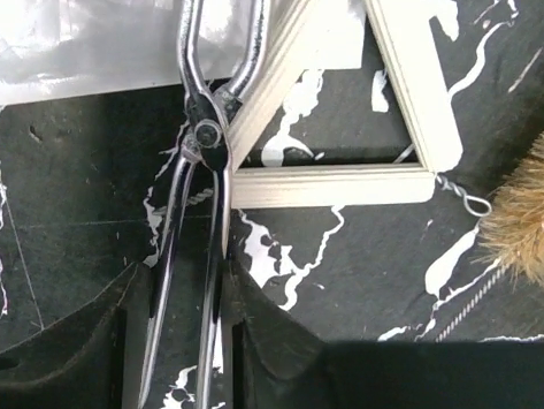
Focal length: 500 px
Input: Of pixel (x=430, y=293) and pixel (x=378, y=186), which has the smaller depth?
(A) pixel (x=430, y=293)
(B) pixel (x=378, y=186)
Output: (B) pixel (x=378, y=186)
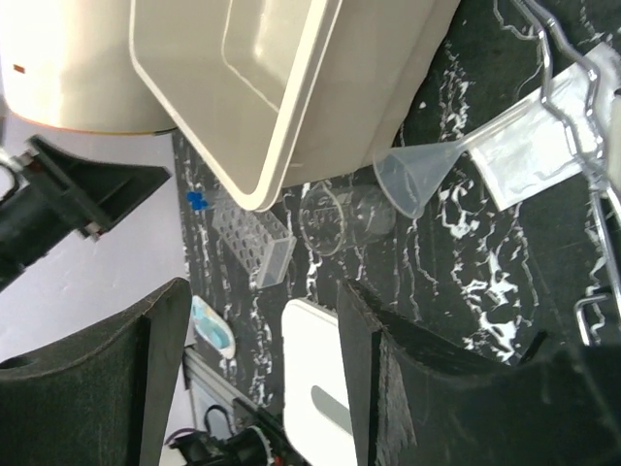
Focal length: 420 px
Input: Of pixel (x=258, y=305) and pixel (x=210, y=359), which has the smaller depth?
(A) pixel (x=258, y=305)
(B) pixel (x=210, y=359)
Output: (A) pixel (x=258, y=305)
